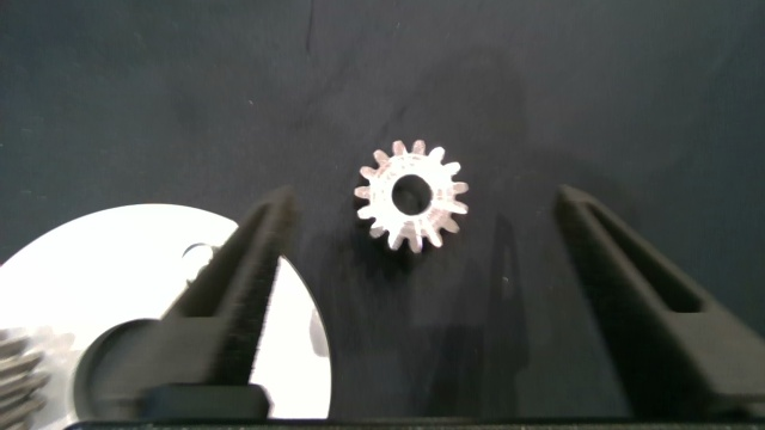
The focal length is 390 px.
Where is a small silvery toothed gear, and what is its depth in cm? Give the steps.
Location: (399, 220)
Edges: (408, 246), (414, 143)
Apparent size = √((414 − 408)² + (246 − 143)²) = 103 px
Real size ≈ 4.3 cm
Depth = focal length × real size ÷ apparent size = 390 × 4.3 ÷ 103 = 16.3 cm
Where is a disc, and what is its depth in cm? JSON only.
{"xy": [102, 274], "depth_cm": 14.4}
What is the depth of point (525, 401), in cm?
16.0
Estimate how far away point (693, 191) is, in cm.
17.7
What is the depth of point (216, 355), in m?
0.071
